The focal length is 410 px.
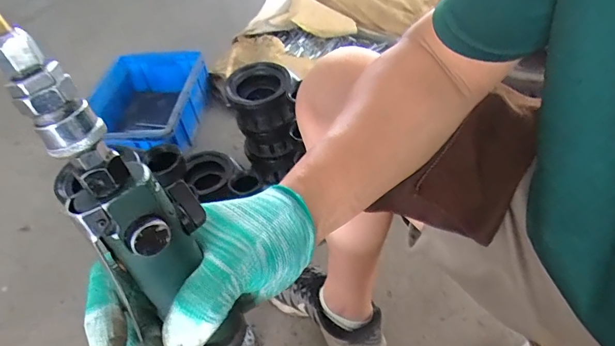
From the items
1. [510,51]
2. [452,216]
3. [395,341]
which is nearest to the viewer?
[510,51]

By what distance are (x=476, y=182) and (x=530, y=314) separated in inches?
5.75

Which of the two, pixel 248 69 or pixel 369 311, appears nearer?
pixel 369 311

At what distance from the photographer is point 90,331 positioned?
206 mm

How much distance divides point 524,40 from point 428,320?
58.6cm

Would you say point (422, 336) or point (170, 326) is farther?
point (422, 336)

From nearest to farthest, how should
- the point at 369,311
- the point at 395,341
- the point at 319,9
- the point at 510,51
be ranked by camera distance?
the point at 510,51, the point at 369,311, the point at 395,341, the point at 319,9

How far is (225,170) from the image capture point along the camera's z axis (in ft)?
3.418

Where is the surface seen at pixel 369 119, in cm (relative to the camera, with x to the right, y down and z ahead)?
(5.1, -4.4, 33.6)

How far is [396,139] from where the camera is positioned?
0.343 m

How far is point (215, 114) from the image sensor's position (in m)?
1.235

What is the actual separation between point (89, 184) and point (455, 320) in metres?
0.740

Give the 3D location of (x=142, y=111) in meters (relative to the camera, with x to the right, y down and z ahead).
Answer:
(-0.513, -0.190, 1.264)

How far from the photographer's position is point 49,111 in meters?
0.158

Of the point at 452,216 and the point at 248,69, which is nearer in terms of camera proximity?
the point at 452,216

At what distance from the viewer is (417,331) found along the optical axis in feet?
2.463

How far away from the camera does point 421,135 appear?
1.182 ft

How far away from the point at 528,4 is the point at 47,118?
12.46 inches

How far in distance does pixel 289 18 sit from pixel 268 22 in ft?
0.246

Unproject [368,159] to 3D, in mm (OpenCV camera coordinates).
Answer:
(49, -11, 326)

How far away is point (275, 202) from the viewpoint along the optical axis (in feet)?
0.898

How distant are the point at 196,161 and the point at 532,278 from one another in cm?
78.5

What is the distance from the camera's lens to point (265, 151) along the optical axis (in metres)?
1.008
